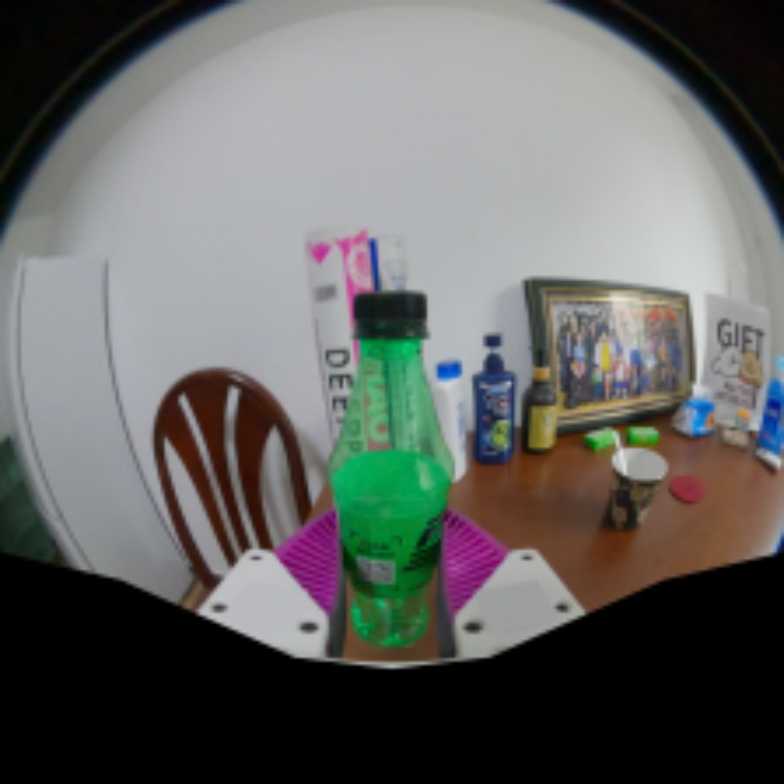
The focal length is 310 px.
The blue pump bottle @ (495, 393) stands eighteen centimetres high.
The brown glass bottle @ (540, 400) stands seventeen centimetres high.
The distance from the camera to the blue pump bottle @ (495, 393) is fifty-two centimetres.
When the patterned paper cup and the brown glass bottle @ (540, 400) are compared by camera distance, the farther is the brown glass bottle.
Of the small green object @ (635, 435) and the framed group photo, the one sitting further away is the framed group photo.
